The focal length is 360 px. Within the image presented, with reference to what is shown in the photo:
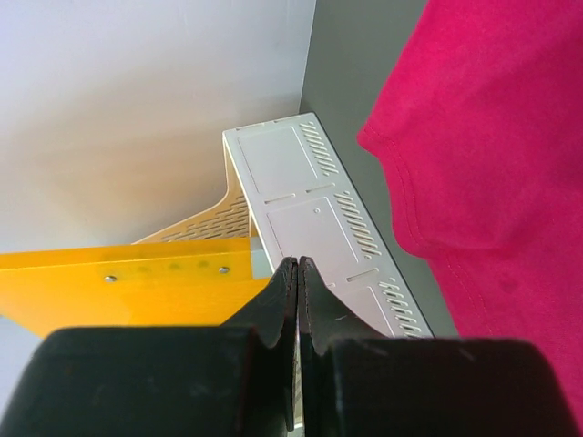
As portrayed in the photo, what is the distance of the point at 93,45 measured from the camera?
247 mm

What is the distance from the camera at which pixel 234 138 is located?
1.028 feet

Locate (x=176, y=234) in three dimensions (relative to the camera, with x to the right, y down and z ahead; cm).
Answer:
(-14.2, 1.8, 42.2)

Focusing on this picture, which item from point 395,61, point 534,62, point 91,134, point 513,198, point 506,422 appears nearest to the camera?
point 506,422

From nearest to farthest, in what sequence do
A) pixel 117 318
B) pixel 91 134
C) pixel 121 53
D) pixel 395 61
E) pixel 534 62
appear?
1. pixel 534 62
2. pixel 395 61
3. pixel 121 53
4. pixel 91 134
5. pixel 117 318

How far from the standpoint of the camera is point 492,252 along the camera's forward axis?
17.1 centimetres

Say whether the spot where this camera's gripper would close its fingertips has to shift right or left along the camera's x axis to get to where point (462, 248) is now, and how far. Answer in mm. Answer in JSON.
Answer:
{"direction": "right", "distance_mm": 86}

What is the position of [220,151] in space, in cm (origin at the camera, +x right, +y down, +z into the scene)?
(-8.2, -7.4, 38.7)

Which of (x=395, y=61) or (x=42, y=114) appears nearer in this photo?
(x=395, y=61)

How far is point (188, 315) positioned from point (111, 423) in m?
0.359

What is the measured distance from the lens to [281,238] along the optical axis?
270 millimetres

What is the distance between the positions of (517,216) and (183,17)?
24.9 cm

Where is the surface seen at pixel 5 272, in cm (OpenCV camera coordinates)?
(-21.1, 3.9, 25.5)

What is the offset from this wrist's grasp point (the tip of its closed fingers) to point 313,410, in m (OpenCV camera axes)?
(0.002, 0.015, -0.087)

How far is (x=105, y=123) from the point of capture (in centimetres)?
30.6

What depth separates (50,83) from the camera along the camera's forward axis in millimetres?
260

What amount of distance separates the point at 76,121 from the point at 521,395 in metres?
0.347

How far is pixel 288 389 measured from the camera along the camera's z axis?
0.061 m

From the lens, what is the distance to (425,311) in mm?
248

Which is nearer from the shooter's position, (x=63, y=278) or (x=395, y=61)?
(x=395, y=61)

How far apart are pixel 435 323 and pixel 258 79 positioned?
0.252 metres

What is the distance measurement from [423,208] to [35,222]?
39.4cm

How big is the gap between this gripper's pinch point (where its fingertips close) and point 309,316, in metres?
0.065

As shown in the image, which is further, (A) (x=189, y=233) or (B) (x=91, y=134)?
(A) (x=189, y=233)

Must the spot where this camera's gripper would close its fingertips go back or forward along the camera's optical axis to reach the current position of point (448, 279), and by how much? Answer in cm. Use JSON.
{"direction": "forward", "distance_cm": 5.8}

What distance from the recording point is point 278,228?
0.274m

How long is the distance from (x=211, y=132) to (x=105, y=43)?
12.6cm
